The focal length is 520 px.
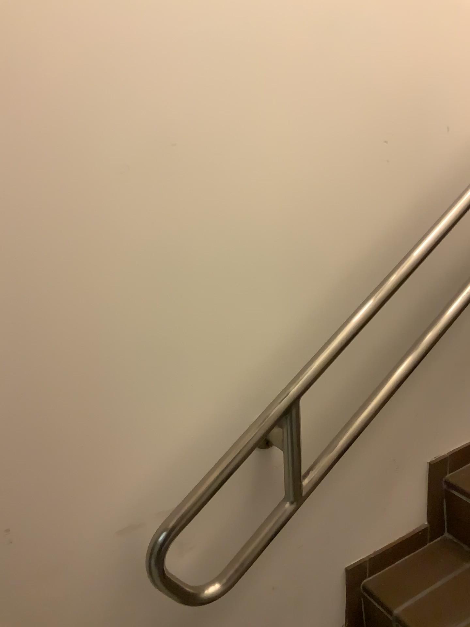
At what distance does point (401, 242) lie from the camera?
1115 mm

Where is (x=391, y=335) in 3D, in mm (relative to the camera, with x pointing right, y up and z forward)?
(347, -64, 1154)

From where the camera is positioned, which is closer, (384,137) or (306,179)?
(306,179)

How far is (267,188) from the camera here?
36.1 inches

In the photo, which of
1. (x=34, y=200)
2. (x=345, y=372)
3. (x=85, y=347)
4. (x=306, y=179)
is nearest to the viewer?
(x=34, y=200)

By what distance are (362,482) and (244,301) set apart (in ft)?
1.84

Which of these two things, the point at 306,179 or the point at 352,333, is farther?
the point at 352,333

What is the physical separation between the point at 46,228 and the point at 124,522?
0.52 metres

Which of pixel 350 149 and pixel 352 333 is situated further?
pixel 352 333

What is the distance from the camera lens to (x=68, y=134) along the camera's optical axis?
0.73 meters

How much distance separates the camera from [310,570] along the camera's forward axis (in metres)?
1.18

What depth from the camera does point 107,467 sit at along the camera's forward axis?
2.85ft

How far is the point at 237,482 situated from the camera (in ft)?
3.35

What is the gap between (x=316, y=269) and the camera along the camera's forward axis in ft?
3.31

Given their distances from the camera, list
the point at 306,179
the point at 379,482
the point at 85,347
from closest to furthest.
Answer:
the point at 85,347, the point at 306,179, the point at 379,482

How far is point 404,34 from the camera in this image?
1.00m

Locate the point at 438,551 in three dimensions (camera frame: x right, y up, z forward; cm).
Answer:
(51, -62, 132)

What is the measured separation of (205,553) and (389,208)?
2.55 ft

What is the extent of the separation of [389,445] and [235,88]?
86cm

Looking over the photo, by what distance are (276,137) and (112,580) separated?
0.83 meters

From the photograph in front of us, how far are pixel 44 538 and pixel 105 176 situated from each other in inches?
22.8

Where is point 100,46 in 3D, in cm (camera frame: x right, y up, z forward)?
(-19, 36, 73)

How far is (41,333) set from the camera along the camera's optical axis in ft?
2.53
